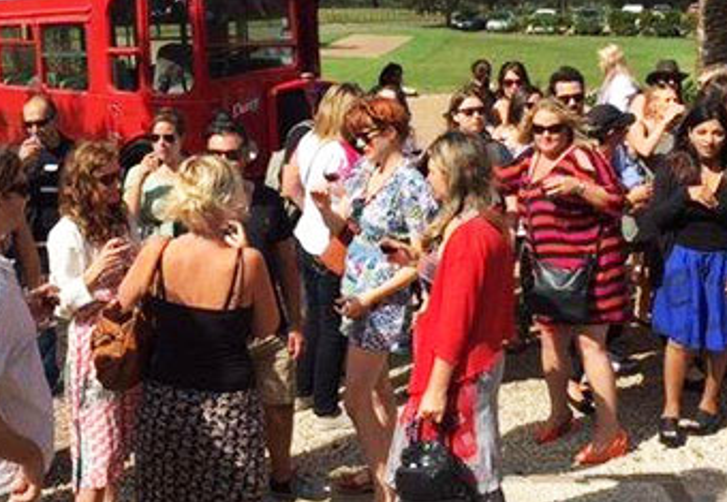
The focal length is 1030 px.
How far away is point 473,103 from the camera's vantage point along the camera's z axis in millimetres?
6713

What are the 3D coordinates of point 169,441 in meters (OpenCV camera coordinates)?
(-0.66, 0.65, 3.55)

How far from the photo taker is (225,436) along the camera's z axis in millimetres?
3537

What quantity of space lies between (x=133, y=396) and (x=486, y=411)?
4.92ft

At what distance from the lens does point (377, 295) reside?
4.33 metres

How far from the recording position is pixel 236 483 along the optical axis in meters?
3.59

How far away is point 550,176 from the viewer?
508 centimetres

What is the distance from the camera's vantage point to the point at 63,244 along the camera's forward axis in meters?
4.14

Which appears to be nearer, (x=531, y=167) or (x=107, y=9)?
(x=531, y=167)

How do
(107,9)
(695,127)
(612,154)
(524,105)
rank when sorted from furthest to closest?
1. (107,9)
2. (524,105)
3. (612,154)
4. (695,127)

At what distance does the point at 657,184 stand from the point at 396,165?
5.18 feet

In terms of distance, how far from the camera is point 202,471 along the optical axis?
140 inches

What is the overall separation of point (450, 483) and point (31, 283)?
2.25 meters

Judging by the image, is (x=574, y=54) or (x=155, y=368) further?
(x=574, y=54)

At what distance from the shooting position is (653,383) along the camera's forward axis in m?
6.49

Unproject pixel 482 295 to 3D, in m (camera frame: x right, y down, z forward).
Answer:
(0.41, 0.15, 3.60)

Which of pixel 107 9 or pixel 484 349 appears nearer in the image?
pixel 484 349

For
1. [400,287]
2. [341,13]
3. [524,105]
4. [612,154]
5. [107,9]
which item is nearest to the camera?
[400,287]

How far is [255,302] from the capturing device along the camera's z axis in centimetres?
349

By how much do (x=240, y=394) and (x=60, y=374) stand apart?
3171mm

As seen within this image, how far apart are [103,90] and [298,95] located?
1856mm

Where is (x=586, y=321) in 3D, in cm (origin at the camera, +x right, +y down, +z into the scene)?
(108, 34, 512)

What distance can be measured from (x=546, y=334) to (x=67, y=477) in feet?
8.40
